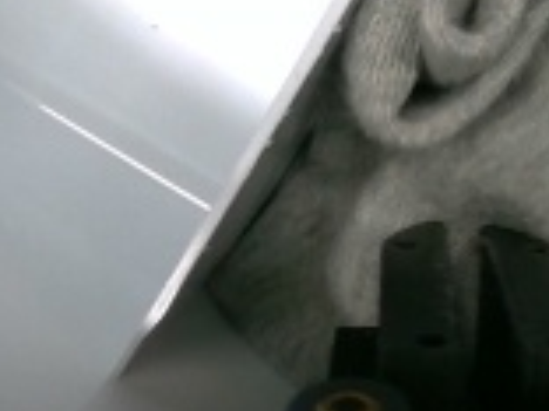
front-most of the surface at (160, 268), the surface at (512, 138) ... surface at (512, 138)
distance between the surface at (68, 342) and the surface at (512, 138) (centimetres) ... 5.3
farther object (the surface at (79, 409) | the surface at (117, 19)) ... surface at (117, 19)
